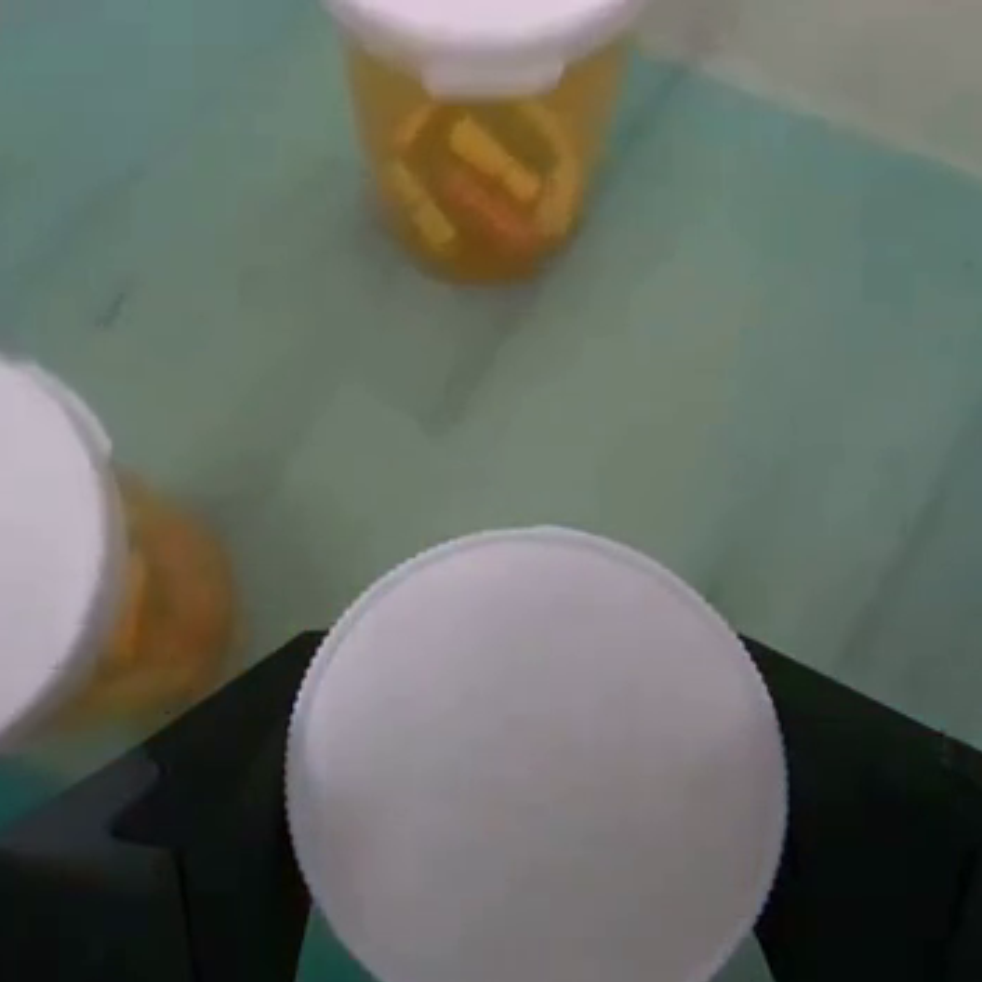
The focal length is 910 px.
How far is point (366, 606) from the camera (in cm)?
7.6
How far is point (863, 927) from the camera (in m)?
0.069
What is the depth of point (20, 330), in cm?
17.3
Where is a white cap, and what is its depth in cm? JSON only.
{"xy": [537, 771], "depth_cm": 7.1}
